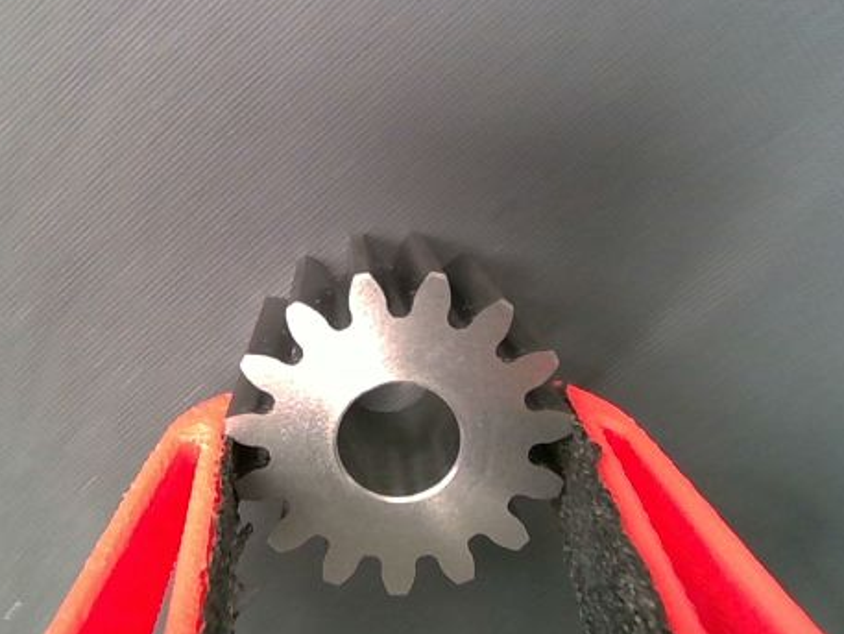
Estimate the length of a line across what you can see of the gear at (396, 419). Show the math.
True size ≈ 3.7 cm
Edges: (255, 332), (516, 494)
Apparent size = √((516 - 255)² + (494 - 332)²) = 307 px
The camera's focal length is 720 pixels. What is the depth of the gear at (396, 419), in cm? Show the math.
Depth = focal length · true size / apparent size = 720 · 3.7 / 307 = 8.7 cm
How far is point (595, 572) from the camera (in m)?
0.078
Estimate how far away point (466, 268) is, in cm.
10.0
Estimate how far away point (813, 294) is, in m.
0.107
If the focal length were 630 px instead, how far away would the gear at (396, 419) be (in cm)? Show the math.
Depth = focal length · true size / apparent size = 630 · 3.7 / 307 = 7.6 cm
